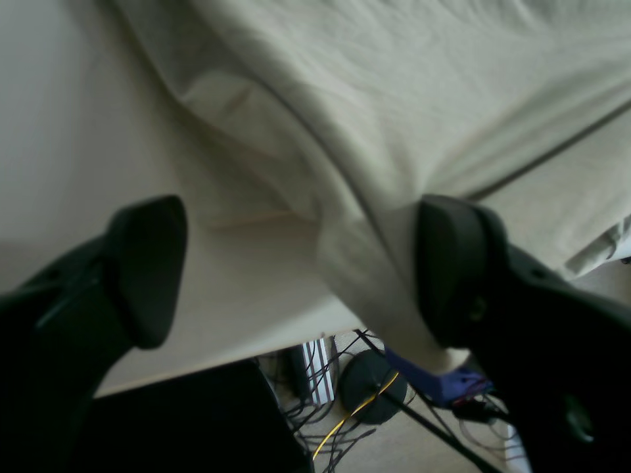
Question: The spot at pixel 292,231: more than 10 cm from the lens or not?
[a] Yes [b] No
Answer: a

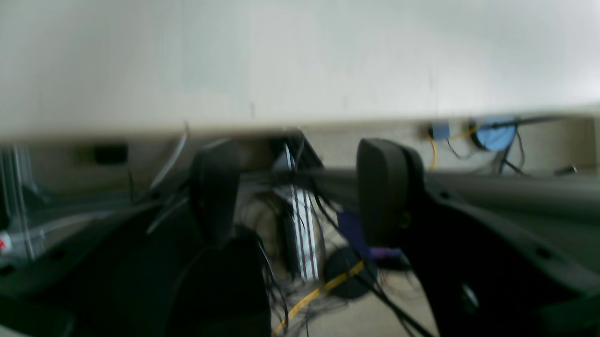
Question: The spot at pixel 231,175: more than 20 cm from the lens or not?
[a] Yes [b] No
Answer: b

